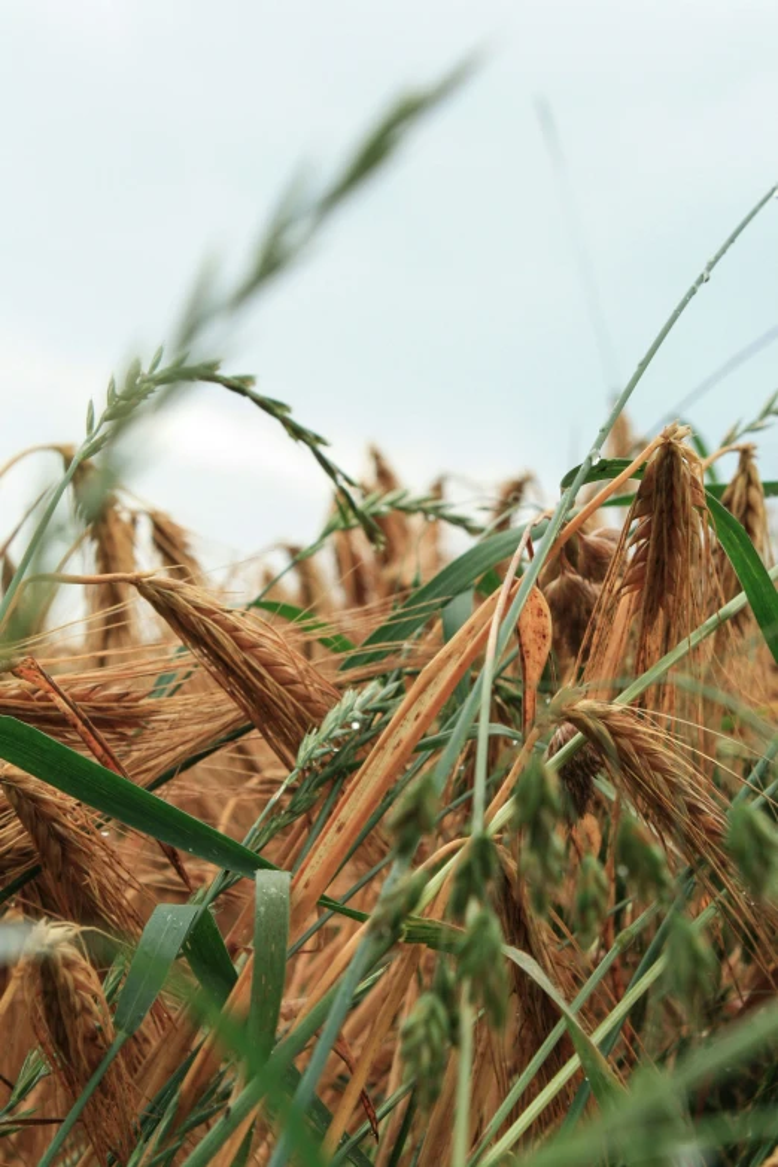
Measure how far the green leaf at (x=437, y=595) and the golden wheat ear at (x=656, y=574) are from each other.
As the crow flies, the green leaf at (x=437, y=595) to the golden wheat ear at (x=656, y=574) is 0.135 metres.
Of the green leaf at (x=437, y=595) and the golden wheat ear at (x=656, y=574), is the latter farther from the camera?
No
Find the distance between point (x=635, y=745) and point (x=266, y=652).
Measured in 3D, the distance from point (x=635, y=745) to point (x=266, y=652) is 0.152 metres.
